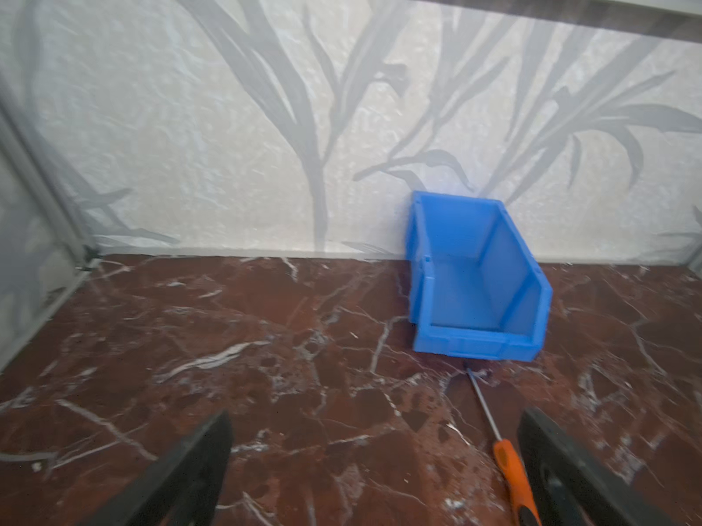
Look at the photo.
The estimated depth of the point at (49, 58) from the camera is 0.385 meters.
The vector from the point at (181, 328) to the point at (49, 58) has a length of 0.343 meters.
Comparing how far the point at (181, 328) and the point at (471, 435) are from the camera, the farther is the point at (181, 328).
